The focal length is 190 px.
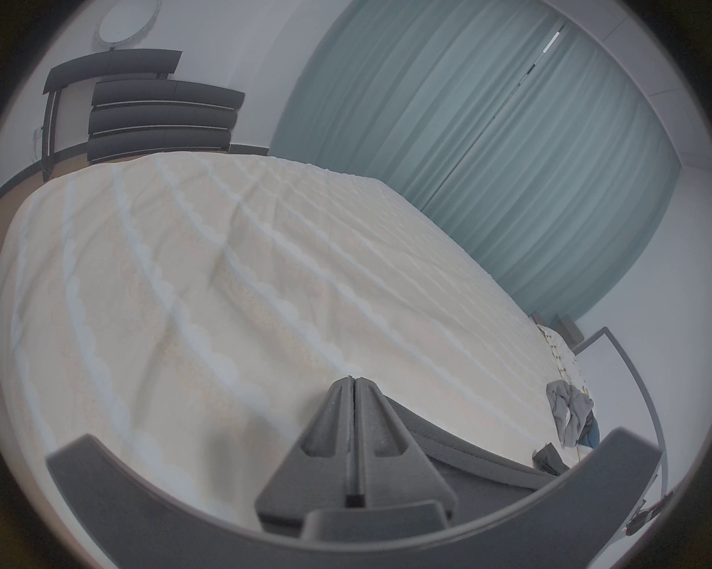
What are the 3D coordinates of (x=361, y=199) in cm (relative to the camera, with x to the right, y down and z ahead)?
(1.8, -27.2, 58.0)

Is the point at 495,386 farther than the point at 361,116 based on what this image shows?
No

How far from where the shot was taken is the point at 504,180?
37.87 inches

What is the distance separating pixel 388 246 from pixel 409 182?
111.4 centimetres

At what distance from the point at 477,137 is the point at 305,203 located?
1.336 metres

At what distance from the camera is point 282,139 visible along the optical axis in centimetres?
159.0

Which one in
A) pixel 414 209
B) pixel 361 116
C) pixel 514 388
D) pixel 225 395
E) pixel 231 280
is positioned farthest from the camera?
pixel 361 116

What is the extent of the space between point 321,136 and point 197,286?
183.7 cm

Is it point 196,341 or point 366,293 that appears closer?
point 196,341

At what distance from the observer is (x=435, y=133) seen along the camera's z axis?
1.037 m

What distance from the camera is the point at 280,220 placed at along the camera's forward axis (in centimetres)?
27.4

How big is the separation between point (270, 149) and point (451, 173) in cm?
179.7

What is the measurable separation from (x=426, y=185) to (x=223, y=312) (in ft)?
4.690

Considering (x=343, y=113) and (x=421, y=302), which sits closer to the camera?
(x=421, y=302)

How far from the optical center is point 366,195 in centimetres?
65.2

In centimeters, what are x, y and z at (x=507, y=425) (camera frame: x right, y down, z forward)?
(25.4, 23.5, 22.2)

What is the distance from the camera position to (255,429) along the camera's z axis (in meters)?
0.102

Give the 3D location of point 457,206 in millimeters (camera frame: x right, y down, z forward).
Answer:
(701, -543, 1172)

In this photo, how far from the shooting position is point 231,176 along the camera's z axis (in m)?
0.285

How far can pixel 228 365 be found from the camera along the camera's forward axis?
0.388ft

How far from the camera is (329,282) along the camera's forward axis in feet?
0.776

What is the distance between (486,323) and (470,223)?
100.7 cm

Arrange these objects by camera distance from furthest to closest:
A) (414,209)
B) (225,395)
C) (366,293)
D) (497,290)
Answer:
(414,209) → (497,290) → (366,293) → (225,395)
